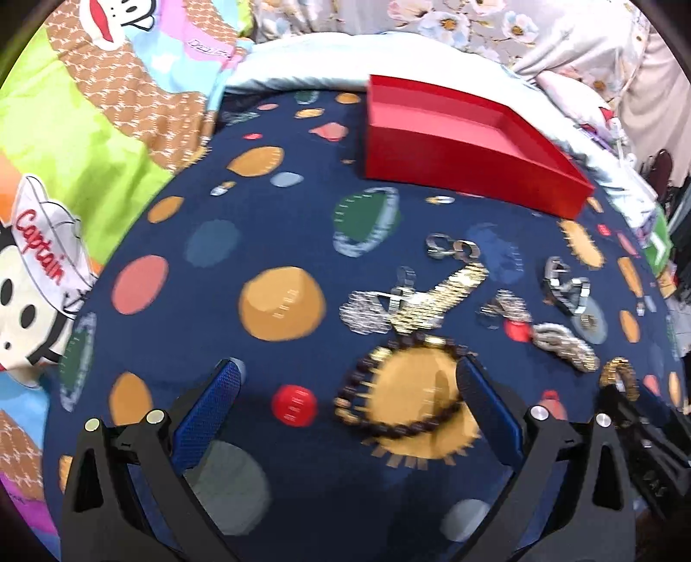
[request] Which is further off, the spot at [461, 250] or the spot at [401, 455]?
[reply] the spot at [461, 250]
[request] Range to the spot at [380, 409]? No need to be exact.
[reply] 0.11 m
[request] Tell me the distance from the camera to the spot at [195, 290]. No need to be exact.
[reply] 0.14 m
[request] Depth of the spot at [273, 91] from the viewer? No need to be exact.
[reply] 0.35 m
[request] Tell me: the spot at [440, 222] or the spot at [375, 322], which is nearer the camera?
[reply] the spot at [375, 322]
